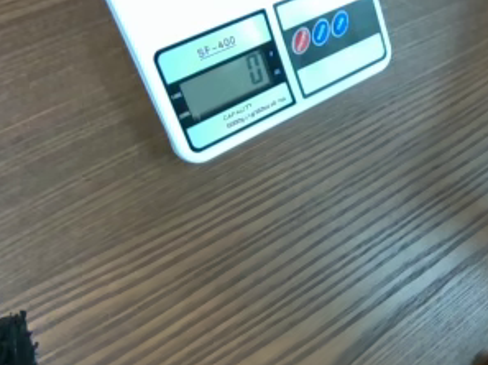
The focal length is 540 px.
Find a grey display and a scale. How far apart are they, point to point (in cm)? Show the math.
Grey display: pixel (235, 78), depth: about 28.1 cm
Scale: pixel (253, 36), depth: about 28.4 cm
Gap in the image plane: about 2.4 cm
Depth gap = 28.4 - 28.1 = 0.3 cm
Straight-line distance = sqrt(gap in the image plane^2 + depth gap^2) = sqrt(2.4^2 + 0.3^2) = 2.4 cm
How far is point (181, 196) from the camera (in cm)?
28.9
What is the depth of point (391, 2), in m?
0.353
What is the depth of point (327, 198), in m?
0.333
